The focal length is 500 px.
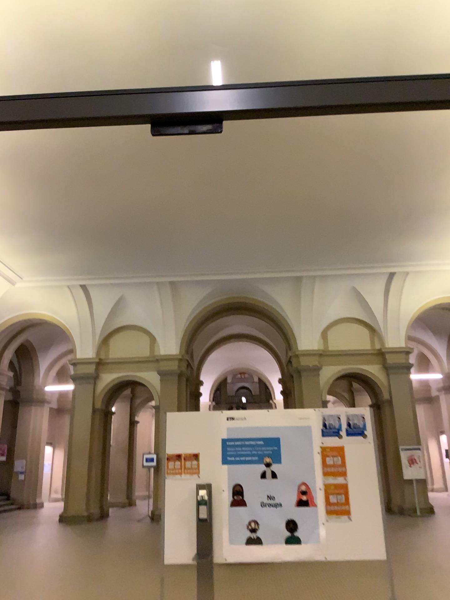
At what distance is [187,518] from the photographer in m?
4.10

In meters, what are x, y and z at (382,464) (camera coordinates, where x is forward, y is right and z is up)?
(4.25, 1.35, -1.45)

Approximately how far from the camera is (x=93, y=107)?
1.35m

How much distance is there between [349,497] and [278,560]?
29.9 inches

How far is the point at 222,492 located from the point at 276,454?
547 millimetres

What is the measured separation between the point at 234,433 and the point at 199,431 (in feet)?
1.01

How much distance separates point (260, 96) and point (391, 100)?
0.35 metres

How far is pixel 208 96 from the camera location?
1347 mm

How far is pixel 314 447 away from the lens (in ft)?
13.9

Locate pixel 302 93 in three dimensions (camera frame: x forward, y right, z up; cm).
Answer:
(133, 21, 53)

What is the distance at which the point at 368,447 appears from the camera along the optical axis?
13.8 ft

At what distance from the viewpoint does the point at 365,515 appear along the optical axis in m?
4.06

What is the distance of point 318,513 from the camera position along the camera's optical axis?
13.4 ft

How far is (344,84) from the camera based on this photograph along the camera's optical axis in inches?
53.0

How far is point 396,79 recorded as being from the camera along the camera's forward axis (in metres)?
1.35

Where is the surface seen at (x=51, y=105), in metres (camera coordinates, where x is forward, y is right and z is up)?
(1.37, -0.47, 0.52)
